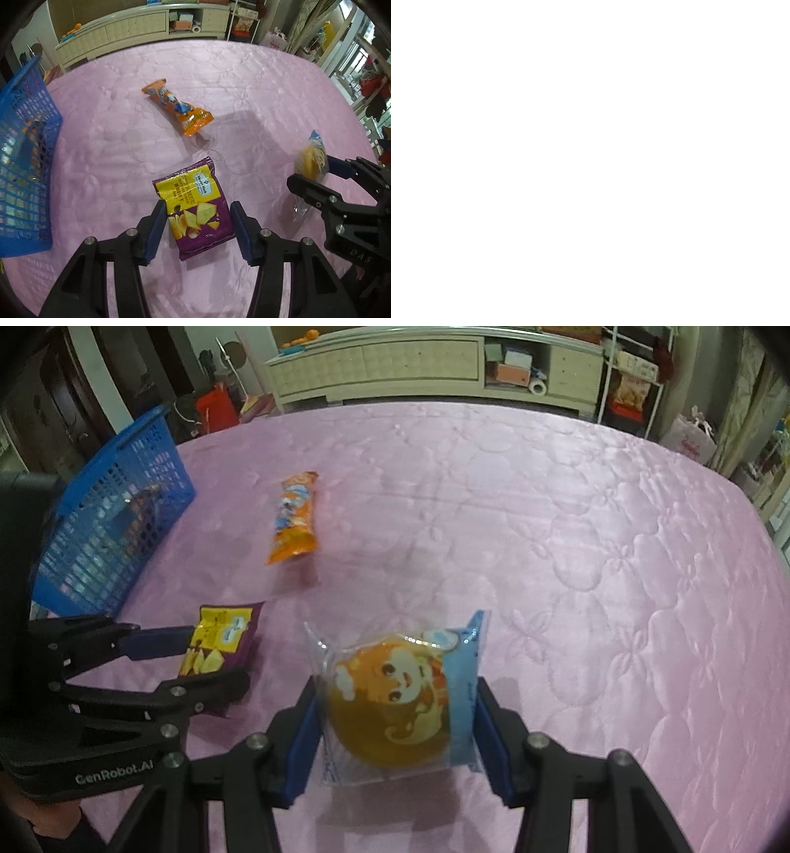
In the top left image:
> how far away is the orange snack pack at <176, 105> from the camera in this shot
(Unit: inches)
About 6.1 inches.
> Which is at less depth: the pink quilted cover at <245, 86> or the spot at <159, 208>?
That would be the spot at <159, 208>.
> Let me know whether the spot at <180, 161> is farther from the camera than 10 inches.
No
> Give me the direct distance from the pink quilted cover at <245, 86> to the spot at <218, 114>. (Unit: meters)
Best guess: 0.091 meters.
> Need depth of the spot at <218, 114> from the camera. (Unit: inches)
Depth: 7.5 inches.
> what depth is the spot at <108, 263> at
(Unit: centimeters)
I'd say 11.2 centimeters.
